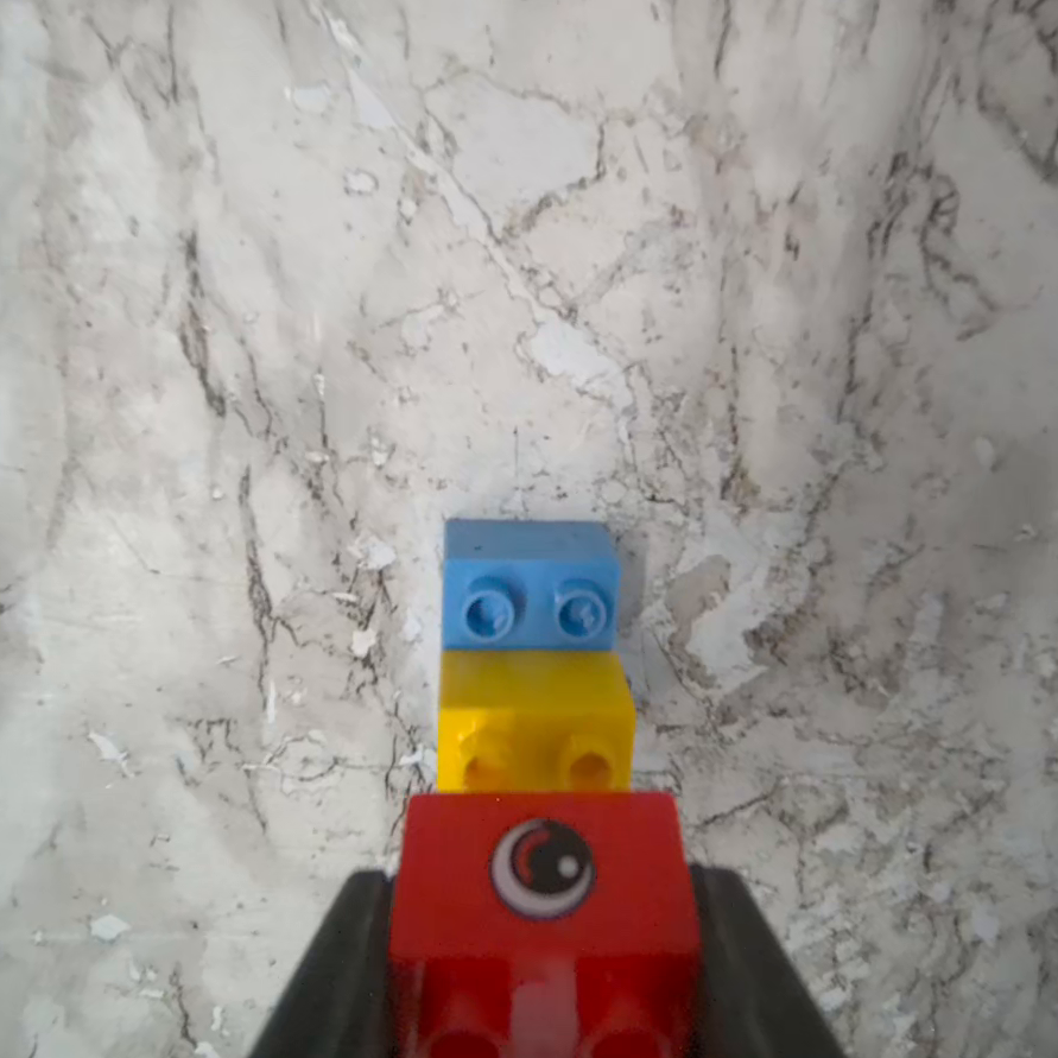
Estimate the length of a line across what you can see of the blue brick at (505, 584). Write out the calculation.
Real size ≈ 3.1 cm
Edge pixels: (444, 584), (619, 584)
Size in the image = 619 − 444 = 175 px
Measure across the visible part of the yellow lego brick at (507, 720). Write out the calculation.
Real size ≈ 3.2 cm
Edge pixels: (438, 720), (634, 720)
Size in the image = 634 − 438 = 196 px
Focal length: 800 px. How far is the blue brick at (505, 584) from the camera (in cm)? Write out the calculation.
Distance from the camera = focal length × real size ÷ size in the image = 800 × 3.1 ÷ 175 = 14.2 cm
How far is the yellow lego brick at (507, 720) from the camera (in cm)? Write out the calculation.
Distance from the camera = focal length × real size ÷ size in the image = 800 × 3.2 ÷ 196 = 13.1 cm
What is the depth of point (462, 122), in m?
0.138
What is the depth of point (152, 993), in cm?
18.1
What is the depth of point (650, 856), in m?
0.076
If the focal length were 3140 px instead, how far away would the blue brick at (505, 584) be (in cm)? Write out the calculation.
Distance from the camera = focal length × real size ÷ size in the image = 3140 × 3.1 ÷ 175 = 55.6 cm
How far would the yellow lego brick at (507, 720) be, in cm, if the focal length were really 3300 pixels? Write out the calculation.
Distance from the camera = focal length × real size ÷ size in the image = 3300 × 3.2 ÷ 196 = 53.9 cm
